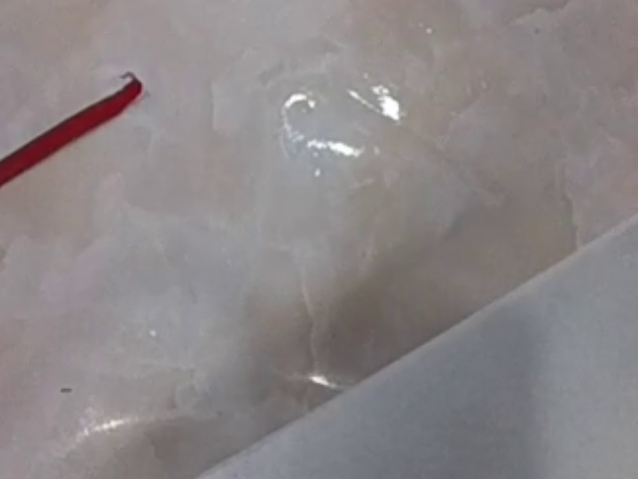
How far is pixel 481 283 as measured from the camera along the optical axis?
13.4 cm

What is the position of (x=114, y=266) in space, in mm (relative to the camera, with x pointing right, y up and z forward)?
(-39, -5, 128)

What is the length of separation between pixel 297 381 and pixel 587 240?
0.222 ft

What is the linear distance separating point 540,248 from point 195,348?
0.072 metres

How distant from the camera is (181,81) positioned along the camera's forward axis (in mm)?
141

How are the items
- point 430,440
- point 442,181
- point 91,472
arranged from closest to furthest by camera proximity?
point 430,440
point 91,472
point 442,181

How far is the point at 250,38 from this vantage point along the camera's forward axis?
145mm

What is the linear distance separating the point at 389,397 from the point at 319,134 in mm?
62

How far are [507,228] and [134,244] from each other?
0.243 feet

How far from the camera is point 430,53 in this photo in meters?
0.149

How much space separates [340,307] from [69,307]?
0.169 feet

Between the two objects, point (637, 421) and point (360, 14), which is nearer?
point (637, 421)

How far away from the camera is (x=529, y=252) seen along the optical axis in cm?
13.7

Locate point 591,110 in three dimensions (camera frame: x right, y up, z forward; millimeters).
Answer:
(62, 30, 149)

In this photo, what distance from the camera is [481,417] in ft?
0.321

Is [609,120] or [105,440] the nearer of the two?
[105,440]

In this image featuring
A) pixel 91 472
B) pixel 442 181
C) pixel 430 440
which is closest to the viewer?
pixel 430 440

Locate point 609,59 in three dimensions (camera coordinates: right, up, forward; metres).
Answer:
(0.069, 0.045, 0.154)

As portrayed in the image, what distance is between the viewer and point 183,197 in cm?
13.3

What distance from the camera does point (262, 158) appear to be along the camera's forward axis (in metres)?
0.138

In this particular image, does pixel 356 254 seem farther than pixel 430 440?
Yes

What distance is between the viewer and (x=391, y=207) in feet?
0.449
